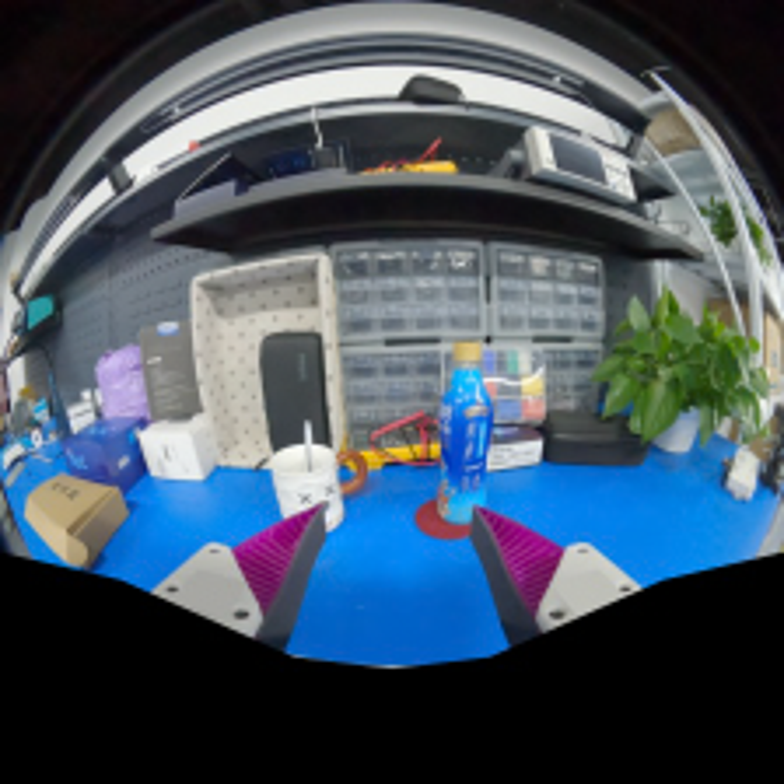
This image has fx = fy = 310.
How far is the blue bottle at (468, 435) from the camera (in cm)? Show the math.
Actual size: about 5.0 cm
Opposite edges: (442, 435), (488, 435)
Size in pixels = 488 - 442 = 46 px
Distance from the camera = focal length * actual size / size in pixels = 310 * 5.0 / 46 = 33.7 cm
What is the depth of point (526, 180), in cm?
36.5
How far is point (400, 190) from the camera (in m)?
0.379
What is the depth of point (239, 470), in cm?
49.2
